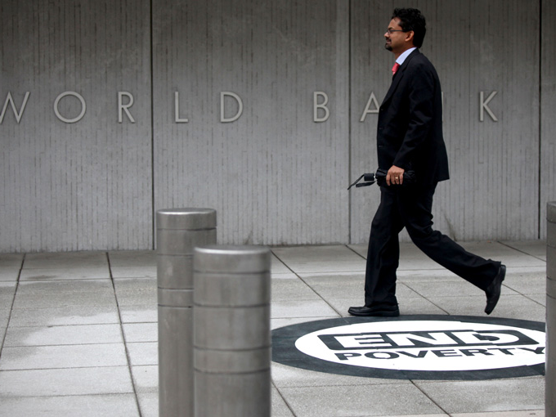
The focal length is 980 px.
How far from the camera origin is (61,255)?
9.51 metres

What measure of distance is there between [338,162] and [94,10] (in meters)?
2.80

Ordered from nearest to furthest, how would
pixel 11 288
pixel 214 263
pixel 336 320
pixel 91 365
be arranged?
pixel 214 263 → pixel 91 365 → pixel 336 320 → pixel 11 288

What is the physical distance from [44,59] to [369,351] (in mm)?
5185

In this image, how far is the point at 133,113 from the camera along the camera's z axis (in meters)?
9.60

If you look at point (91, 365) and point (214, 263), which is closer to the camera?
point (214, 263)

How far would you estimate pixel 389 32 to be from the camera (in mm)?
6735

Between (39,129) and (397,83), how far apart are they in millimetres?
4229

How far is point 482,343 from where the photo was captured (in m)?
5.87

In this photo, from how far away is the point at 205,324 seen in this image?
10.5ft

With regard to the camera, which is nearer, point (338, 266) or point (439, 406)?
point (439, 406)

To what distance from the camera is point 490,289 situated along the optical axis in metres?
6.56

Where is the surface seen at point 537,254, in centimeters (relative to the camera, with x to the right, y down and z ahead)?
(251, 45, 942)

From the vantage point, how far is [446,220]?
33.1 feet

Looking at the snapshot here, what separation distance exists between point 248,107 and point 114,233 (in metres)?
1.80

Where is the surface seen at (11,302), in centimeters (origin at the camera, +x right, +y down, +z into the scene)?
(-195, 69, 727)

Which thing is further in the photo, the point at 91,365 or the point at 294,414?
the point at 91,365

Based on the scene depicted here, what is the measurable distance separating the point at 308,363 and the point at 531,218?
5418 millimetres

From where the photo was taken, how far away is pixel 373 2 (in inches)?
387

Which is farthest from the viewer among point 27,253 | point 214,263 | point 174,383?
point 27,253

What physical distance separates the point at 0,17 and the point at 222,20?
2.10 metres

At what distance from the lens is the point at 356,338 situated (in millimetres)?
6010

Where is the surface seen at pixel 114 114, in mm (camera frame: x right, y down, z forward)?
(-1581, -916, 9594)
